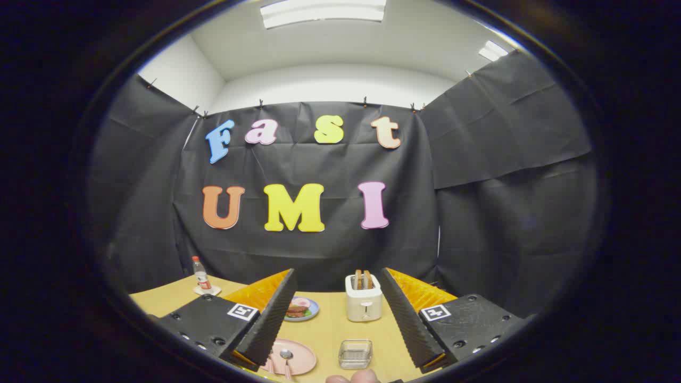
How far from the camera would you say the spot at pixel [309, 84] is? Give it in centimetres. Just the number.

114.3

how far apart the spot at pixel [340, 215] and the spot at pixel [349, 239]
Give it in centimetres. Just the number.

15.7

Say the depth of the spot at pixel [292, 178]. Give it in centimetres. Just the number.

93.4

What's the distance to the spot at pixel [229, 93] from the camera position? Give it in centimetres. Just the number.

108.8

